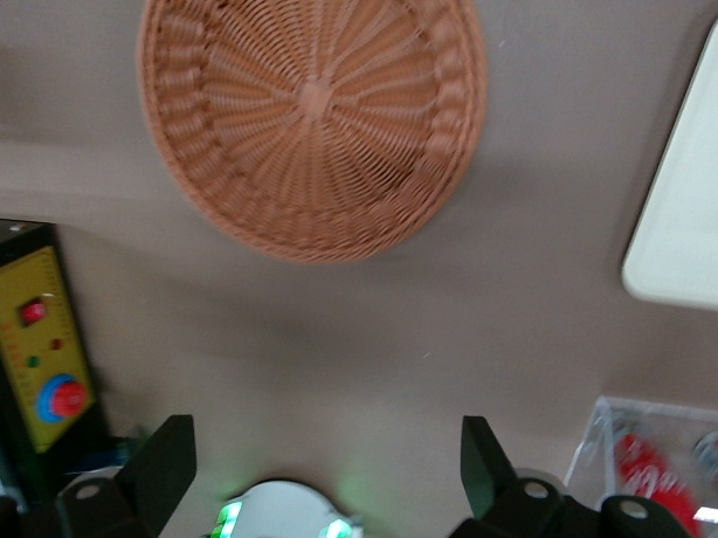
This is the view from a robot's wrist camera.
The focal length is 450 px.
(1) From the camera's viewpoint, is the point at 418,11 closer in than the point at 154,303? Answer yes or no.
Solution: Yes.
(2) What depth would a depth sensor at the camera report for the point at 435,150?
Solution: 407 mm.
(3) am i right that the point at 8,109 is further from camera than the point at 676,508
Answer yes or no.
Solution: Yes.
